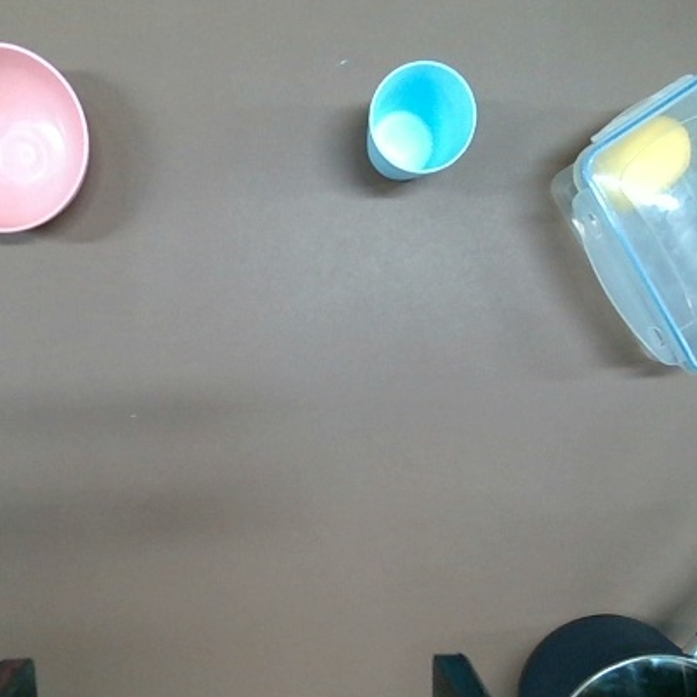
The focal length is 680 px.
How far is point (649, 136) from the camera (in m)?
0.502
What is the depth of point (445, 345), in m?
0.580
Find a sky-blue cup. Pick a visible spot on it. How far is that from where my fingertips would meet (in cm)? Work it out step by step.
Where the fingertips would meet: pixel (237, 664), depth ≈ 16.4 cm
Sky-blue cup: pixel (423, 105), depth ≈ 52.8 cm
Ahead = object depth - fingertip depth = 52.8 - 16.4 = 36.4 cm
Right of the fingertips ≈ 12.2 cm
Down from the fingertips ≈ -30.8 cm
Distance = √(ahead² + right² + down²) = √(36.4² + 12.2² + (-30.8)²) = 49.2 cm
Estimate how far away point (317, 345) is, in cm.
57.9
